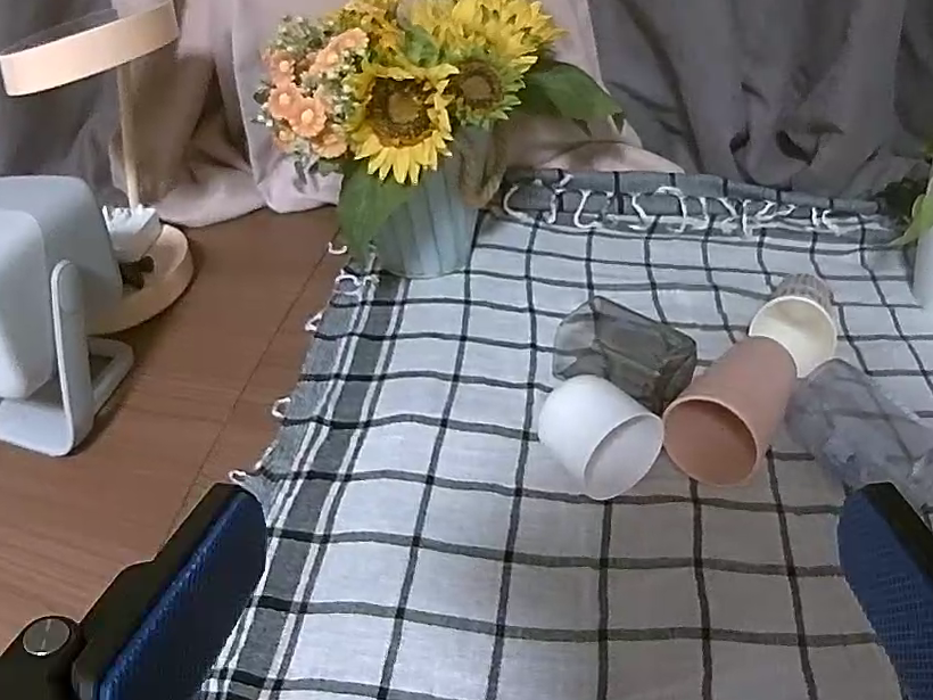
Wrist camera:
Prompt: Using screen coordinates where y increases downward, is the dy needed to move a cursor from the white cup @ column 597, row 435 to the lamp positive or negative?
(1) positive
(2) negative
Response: 2

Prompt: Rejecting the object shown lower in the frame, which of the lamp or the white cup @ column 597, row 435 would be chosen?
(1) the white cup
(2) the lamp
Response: 2

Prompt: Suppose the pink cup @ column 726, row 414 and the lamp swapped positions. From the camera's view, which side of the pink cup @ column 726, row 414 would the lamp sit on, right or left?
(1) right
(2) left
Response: 1

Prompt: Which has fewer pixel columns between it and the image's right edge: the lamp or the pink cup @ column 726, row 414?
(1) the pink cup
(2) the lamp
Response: 1

